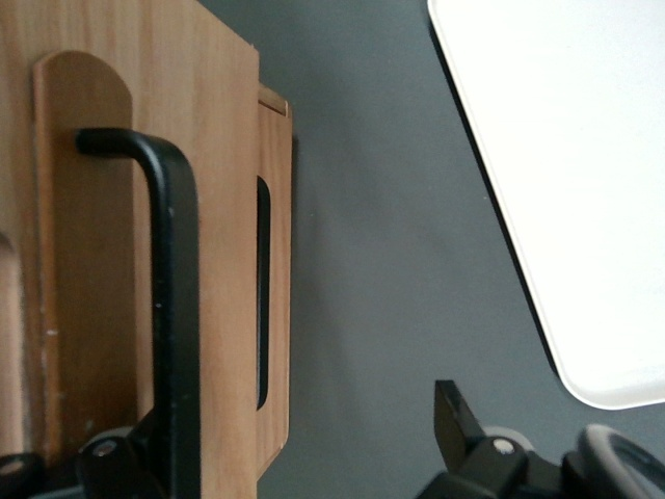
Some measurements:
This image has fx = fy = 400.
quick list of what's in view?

wooden furniture, black handle, white tray, grey surface, black gripper parts

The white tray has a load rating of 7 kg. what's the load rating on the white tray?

The white tray is rated for 7 kg.

How much is the distance from the black bar handle at x=175, y=311 to point x=456, y=79? I need it in centimeters.

31.2 cm.

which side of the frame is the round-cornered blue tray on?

The round-cornered tray is white, not blue, and it's on the right side.

So how far away from us is point x=456, y=79 in this picture? I need it in centimeters.

33.4 cm.

In this picture, how far from the camera is the black bar handle at x=175, y=311? I need it in centimeters.

10.9 cm.

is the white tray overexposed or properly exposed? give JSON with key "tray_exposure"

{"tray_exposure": "overexposed"}

